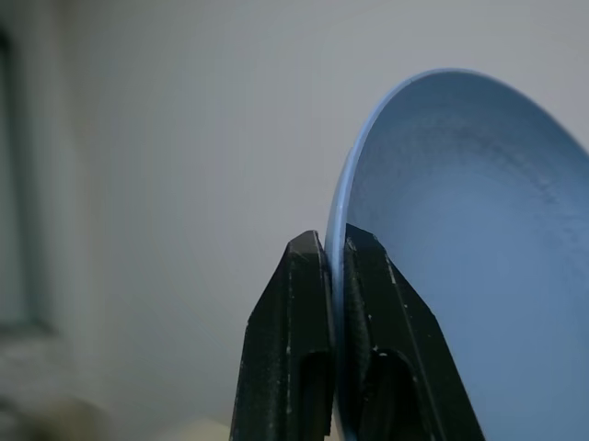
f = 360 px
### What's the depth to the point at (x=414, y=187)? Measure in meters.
The point at (x=414, y=187) is at a depth of 0.134 meters.

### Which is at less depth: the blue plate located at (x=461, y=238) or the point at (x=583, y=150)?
Between the blue plate located at (x=461, y=238) and the point at (x=583, y=150), the one more in the foreground is the blue plate located at (x=461, y=238).

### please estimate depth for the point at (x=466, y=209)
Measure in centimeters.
Relative to the camera, the point at (x=466, y=209) sits at a depth of 14.8 centimeters.

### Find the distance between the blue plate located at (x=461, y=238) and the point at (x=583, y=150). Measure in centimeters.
A string stretched from the blue plate located at (x=461, y=238) to the point at (x=583, y=150) would measure 9.1 centimeters.

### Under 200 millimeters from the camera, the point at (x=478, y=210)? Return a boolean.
True

